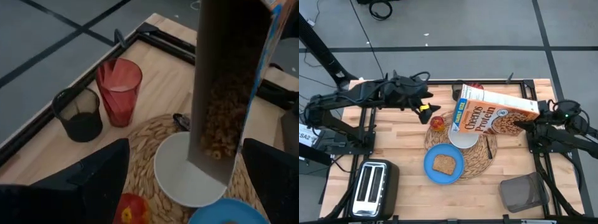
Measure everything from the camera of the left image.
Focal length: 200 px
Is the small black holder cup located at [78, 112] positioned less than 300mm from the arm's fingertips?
No.
